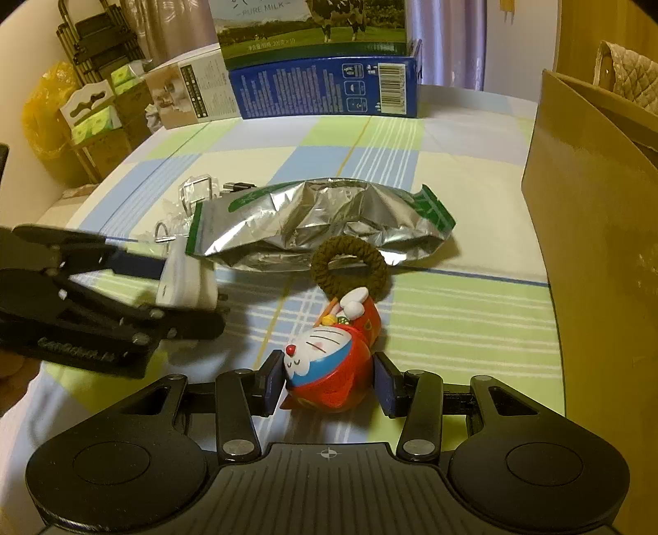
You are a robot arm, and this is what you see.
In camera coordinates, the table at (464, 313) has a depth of 189 millimeters.
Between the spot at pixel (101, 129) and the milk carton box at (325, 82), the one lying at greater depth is the spot at pixel (101, 129).
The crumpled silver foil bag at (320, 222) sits 204 millimeters from the camera.
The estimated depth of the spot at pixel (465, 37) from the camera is 859 millimeters.
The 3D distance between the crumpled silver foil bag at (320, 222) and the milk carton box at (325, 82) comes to 288 millimeters.
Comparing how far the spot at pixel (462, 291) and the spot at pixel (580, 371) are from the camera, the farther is the spot at pixel (462, 291).
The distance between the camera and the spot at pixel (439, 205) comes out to 212 millimeters.
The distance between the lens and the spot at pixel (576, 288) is 143 millimeters.
